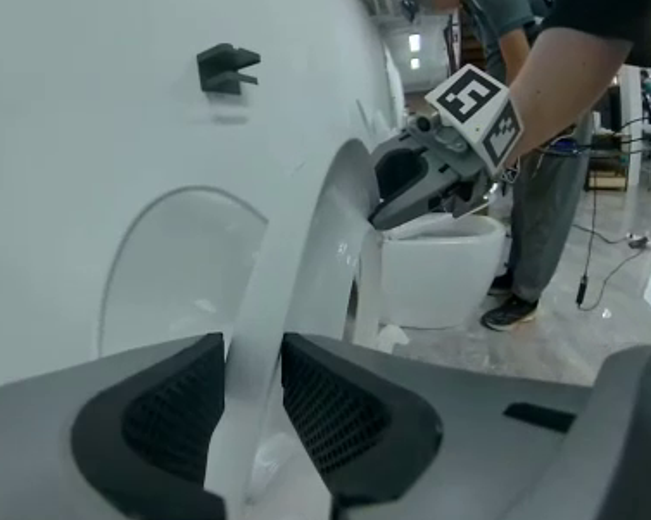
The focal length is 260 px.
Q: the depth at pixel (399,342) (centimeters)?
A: 113.2
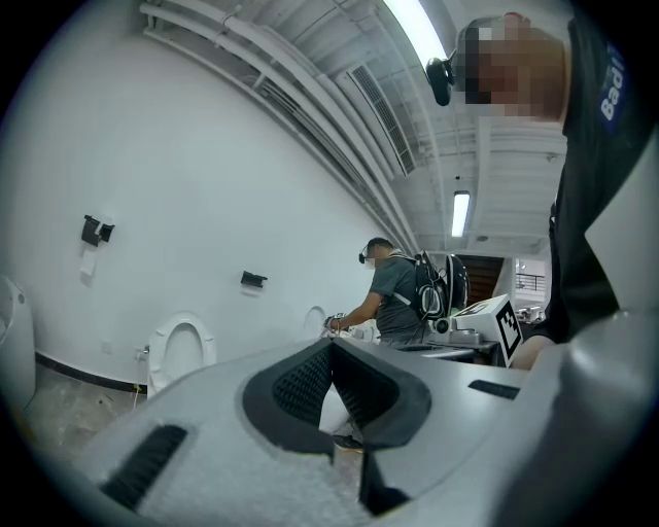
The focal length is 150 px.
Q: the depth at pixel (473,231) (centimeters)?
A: 218.3
